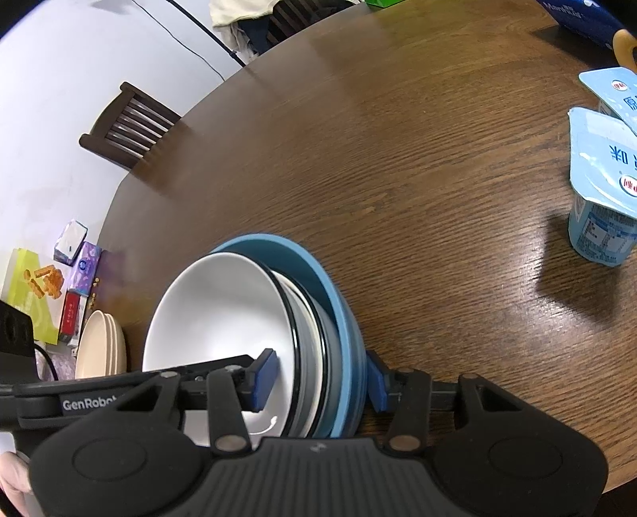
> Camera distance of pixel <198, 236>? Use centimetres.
about 33.4 centimetres
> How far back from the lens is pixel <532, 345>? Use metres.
about 0.126 metres
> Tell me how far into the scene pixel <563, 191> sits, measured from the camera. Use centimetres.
about 13.4 centimetres
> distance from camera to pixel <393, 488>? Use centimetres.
about 4.3 centimetres
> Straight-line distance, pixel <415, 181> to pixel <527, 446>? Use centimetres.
about 19.0 centimetres
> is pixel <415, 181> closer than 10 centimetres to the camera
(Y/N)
N
